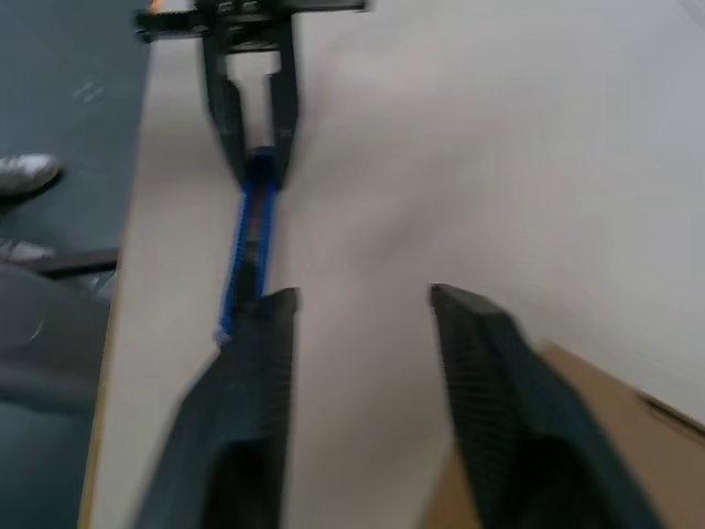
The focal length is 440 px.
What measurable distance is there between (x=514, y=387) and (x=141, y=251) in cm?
17.3

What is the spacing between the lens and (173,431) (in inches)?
2.45

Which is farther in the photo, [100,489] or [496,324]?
[100,489]

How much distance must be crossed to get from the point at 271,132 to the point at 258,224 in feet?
0.15

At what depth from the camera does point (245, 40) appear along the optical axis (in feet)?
0.65

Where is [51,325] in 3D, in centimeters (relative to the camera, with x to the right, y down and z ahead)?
(-23.1, 4.9, 33.7)

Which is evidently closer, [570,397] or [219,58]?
[570,397]

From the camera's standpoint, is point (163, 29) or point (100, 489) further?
point (163, 29)

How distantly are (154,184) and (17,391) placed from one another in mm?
225

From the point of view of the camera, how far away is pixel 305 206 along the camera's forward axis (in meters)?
0.21

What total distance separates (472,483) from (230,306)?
114 mm

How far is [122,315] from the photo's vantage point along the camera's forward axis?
6.85 inches

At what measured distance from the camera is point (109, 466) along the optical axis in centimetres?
14.7

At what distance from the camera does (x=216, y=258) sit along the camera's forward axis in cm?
19.2

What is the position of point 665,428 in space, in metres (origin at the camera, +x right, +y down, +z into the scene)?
(0.078, 0.040, 0.104)

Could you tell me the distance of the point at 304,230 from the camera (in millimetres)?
204

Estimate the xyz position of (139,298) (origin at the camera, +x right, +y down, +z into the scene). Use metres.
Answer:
(-0.086, 0.014, 0.179)

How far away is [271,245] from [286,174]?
0.128 ft

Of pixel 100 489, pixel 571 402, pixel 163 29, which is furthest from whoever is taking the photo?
pixel 163 29

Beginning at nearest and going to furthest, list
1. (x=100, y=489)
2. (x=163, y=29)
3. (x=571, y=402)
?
(x=571, y=402)
(x=100, y=489)
(x=163, y=29)

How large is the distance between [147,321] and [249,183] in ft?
0.25

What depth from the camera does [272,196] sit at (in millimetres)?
200

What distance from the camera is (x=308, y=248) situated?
0.650ft
